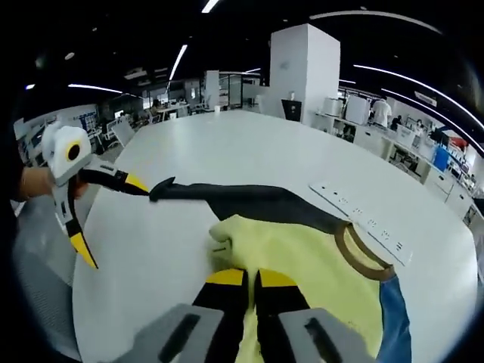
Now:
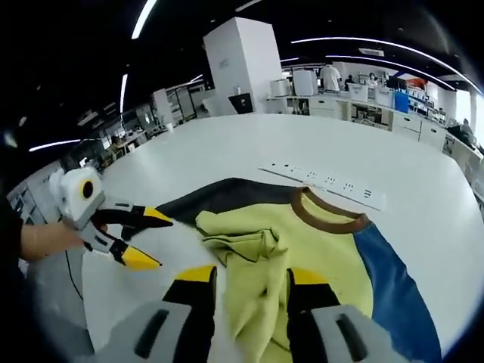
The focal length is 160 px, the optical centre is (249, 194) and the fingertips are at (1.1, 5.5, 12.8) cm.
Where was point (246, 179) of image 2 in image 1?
[297, 195]
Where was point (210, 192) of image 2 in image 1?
[250, 195]
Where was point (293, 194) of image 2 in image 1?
[338, 226]
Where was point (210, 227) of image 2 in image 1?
[242, 232]
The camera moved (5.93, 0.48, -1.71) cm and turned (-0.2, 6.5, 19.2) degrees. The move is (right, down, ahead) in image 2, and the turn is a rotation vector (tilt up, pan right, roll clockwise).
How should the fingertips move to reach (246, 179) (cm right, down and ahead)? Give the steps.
Match in image 1: (297, 195)
Lens distortion: too large to triangulate
Depth ≈ 34.9 cm
Right of the camera = (x - centre x) × depth / focal length = (246 - 249) × 34.9 / 160 = -0.7 cm
Down from the camera = (y - centre y) × depth / focal length = (179 - 194) × 34.9 / 160 = -3.3 cm
From the fingertips = (right, down, depth) - fingertips = (-0.7, -3.3, 34.9) - (1.1, 5.5, 12.8) = (-1.8, -8.8, 22.1) cm
Would the fingertips close on that exact spot? no
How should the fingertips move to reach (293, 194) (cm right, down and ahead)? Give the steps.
Match in image 1: (338, 226)
Lens distortion: too large to triangulate
Depth ≈ 28.7 cm
Right of the camera ≈ 8.1 cm
Down from the camera ≈ 0.1 cm
From the fingertips = (right, down, depth) - fingertips = (8.1, 0.1, 28.7) - (1.1, 5.5, 12.8) = (7.0, -5.4, 15.9) cm
Would the fingertips close on that exact spot? no
